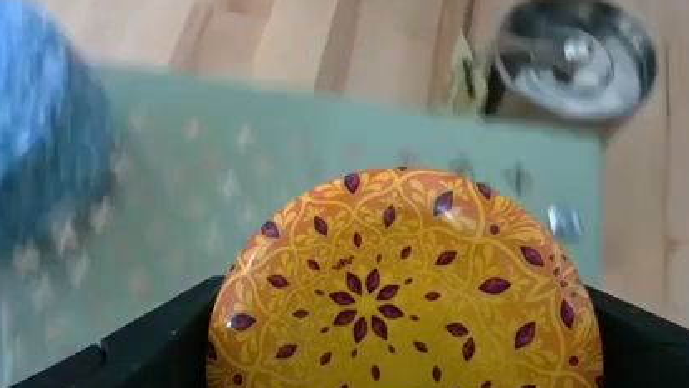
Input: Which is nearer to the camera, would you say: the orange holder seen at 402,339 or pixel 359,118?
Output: the orange holder seen at 402,339
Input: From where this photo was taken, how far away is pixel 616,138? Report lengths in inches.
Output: 13.3 in
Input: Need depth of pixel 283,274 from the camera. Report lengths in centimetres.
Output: 8.4 cm
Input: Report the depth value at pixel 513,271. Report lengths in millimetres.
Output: 83 mm
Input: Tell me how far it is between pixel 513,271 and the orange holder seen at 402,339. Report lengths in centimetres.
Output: 2.0 cm
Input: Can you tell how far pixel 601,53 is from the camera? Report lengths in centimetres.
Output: 25.8 cm
